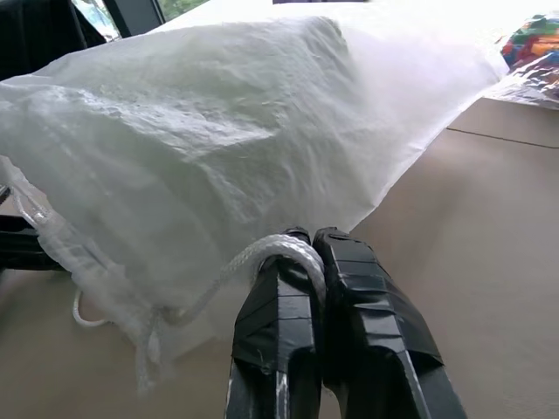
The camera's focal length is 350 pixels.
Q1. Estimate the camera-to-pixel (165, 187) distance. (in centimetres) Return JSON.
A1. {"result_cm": 9.9}

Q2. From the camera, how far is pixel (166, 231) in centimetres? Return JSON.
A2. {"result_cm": 9.8}

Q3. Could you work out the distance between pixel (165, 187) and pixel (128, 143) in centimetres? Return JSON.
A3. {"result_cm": 1.7}

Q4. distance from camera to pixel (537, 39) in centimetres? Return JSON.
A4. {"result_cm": 22.6}

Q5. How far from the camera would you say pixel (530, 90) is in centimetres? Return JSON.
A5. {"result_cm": 22.1}

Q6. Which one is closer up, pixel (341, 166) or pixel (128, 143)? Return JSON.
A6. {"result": "pixel (128, 143)"}

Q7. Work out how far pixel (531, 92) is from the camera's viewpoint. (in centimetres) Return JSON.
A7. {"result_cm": 22.0}

